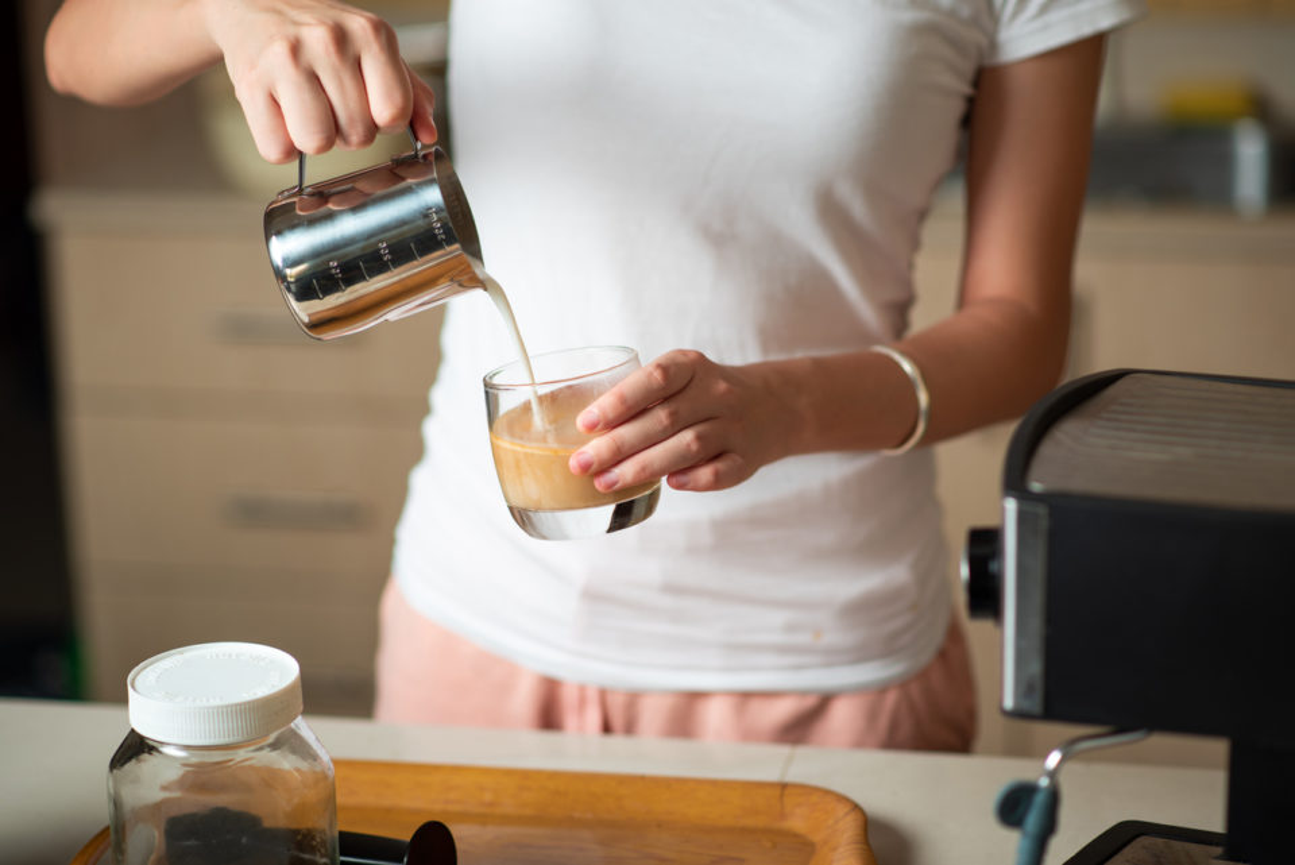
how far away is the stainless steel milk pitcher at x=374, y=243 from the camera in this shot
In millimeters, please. roughly 1012 millimeters
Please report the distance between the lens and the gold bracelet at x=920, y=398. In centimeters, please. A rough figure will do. roughly 114 centimeters
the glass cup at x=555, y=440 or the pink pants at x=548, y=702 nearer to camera the glass cup
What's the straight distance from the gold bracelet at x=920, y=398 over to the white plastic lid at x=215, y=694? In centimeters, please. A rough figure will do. roughly 42 centimeters
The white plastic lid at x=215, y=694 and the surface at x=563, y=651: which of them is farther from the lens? the surface at x=563, y=651
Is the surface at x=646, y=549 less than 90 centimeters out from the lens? no
